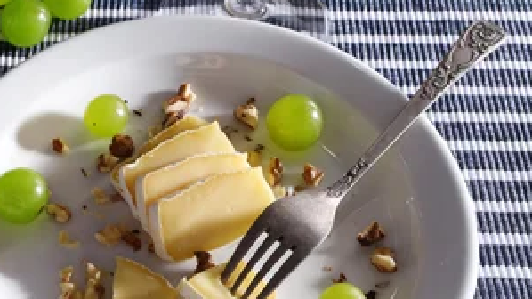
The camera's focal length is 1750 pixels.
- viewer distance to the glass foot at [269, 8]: 0.761 metres.
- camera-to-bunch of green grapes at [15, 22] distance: 0.725 metres.
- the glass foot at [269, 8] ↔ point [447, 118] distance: 0.097 metres.
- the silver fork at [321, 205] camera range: 0.628 metres.
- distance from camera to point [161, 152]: 0.630 metres.
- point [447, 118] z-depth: 0.709 metres.
